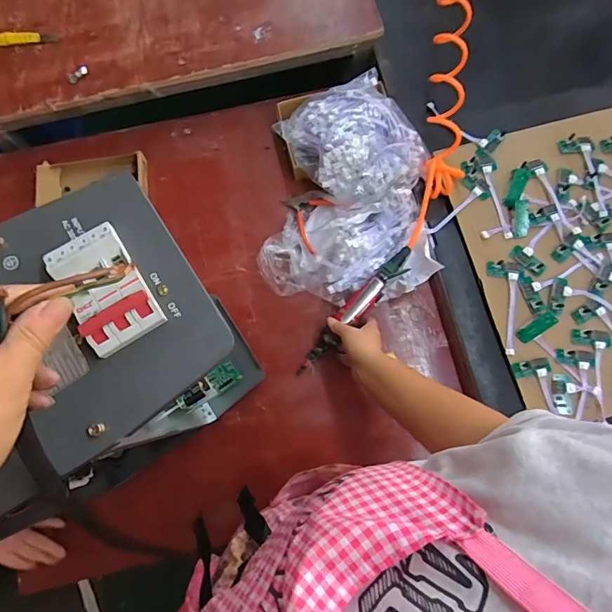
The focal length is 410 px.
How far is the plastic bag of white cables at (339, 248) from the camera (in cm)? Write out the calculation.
Edges: (259, 269), (442, 266)
Real span parallel to the image plane: about 32.8 cm
Apparent span = sqrt((442 - 259)^2 + (269 - 266)^2) = 183 px
Distance from the camera = focal length * real span / apparent span = 410 * 32.8 / 183 = 73.5 cm
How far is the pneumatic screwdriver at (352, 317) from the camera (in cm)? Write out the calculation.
Edges: (410, 248), (298, 375)
Real span parallel to the image plane: about 29.4 cm
Apparent span = sqrt((410 - 298)^2 + (375 - 248)^2) = 169 px
Distance from the camera = focal length * real span / apparent span = 410 * 29.4 / 169 = 71.3 cm
